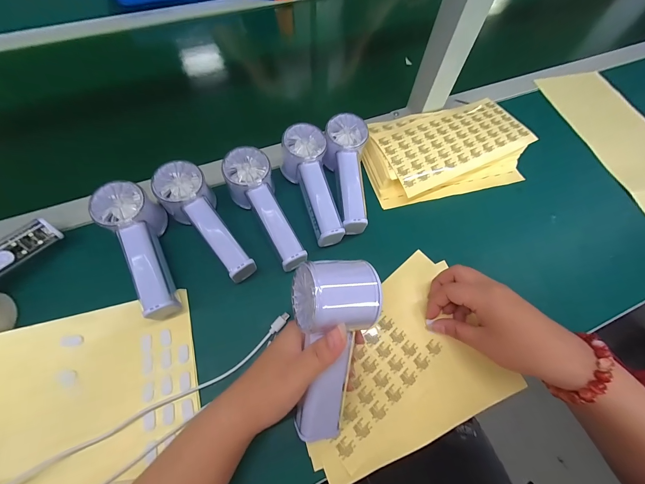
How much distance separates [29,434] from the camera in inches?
10.28

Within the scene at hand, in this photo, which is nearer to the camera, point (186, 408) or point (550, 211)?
point (186, 408)

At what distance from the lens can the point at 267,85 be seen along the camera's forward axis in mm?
1102

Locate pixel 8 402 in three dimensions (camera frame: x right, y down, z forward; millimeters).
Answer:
(-296, 151, 260)

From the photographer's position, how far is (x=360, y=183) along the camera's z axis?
1.116 feet

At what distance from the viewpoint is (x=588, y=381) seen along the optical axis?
218mm

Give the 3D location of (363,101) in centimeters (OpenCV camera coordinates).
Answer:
(20.2, -69.9, 137.5)

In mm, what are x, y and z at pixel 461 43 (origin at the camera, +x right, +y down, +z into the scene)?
(170, -243, 338)

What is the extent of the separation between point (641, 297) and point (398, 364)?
12.39 inches

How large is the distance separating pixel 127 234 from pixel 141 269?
0.144 ft

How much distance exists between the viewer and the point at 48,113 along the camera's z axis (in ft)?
2.951

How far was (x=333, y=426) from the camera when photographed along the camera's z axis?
0.239 metres

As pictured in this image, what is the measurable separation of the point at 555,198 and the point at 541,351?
0.259 m

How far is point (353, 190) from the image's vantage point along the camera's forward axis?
335 mm

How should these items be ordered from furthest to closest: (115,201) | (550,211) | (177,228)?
(550,211) → (177,228) → (115,201)

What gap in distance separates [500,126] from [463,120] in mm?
53

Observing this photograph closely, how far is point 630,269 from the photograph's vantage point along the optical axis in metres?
0.357

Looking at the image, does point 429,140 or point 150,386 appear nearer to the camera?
point 150,386

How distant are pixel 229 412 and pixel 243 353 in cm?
7.9

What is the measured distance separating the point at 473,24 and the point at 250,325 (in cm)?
43.3

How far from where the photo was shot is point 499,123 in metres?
0.403

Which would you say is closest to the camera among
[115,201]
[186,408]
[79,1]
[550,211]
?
[186,408]

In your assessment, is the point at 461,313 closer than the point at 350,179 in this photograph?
Yes
